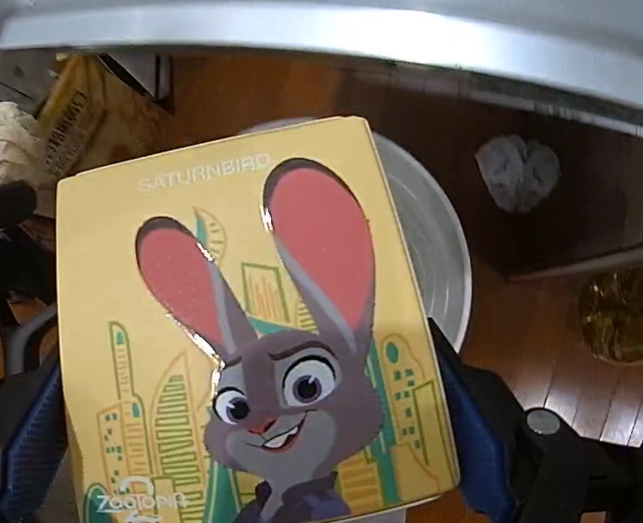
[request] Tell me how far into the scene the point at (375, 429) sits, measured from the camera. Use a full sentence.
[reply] Looking through the camera, the point at (375, 429) is about 8.4 centimetres away.
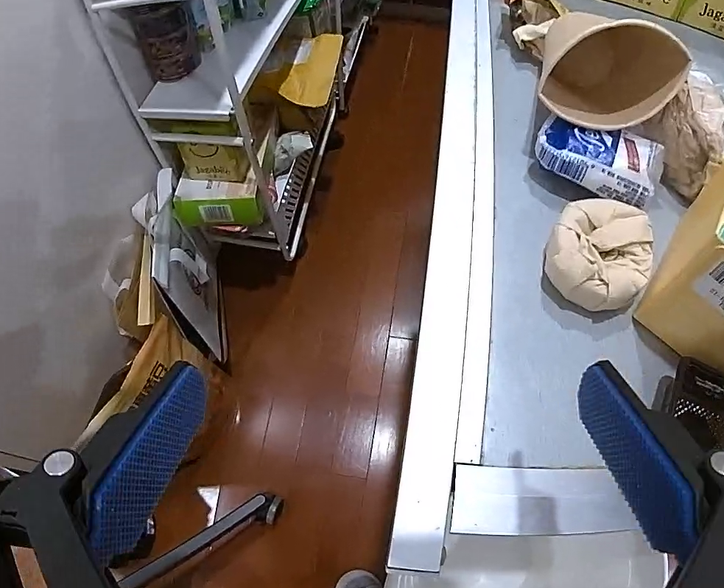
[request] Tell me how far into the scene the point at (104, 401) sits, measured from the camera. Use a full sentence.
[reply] Looking through the camera, the point at (104, 401) is about 57.0 centimetres away.
